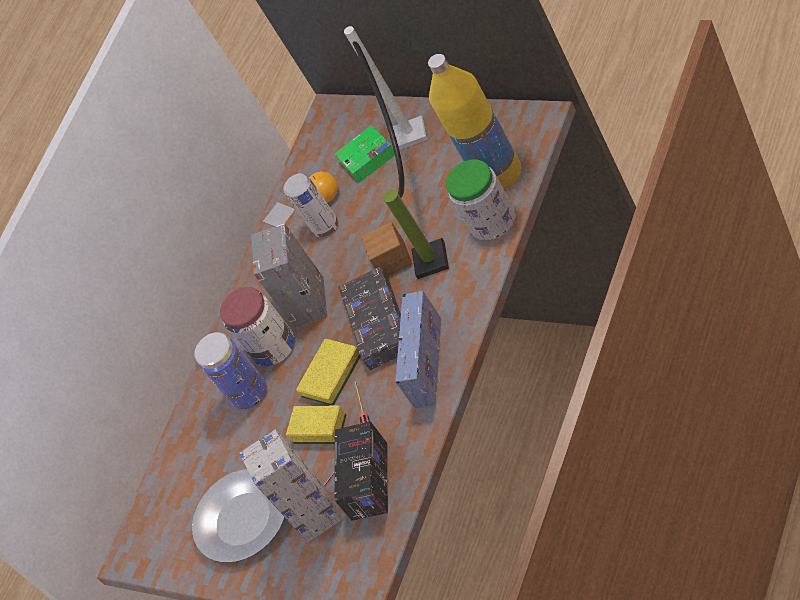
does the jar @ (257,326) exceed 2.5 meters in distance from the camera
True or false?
True

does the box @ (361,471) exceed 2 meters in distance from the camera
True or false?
True

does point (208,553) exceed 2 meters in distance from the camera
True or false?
True

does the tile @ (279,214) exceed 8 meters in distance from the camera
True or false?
False

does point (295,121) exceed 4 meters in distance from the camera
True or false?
True

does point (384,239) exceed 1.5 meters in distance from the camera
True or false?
True

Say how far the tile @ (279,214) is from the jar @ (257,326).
About 0.4 meters

